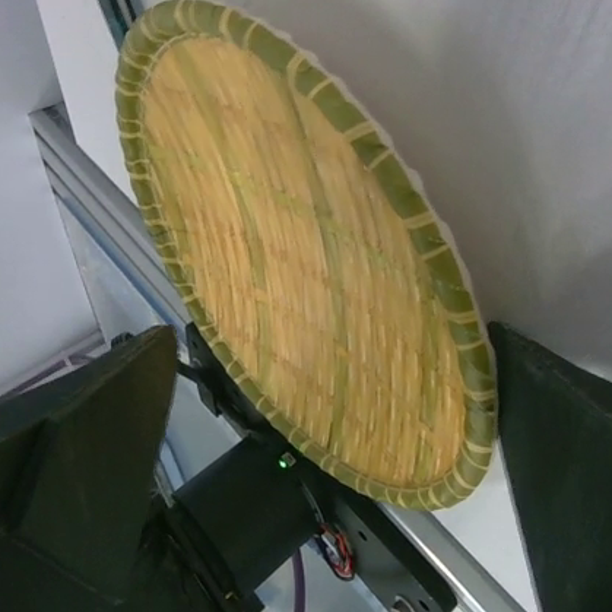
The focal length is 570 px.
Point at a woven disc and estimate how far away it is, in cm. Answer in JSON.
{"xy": [311, 265], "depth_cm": 18.9}
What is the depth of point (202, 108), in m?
0.181
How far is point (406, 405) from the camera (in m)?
0.174
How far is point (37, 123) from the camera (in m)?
0.408
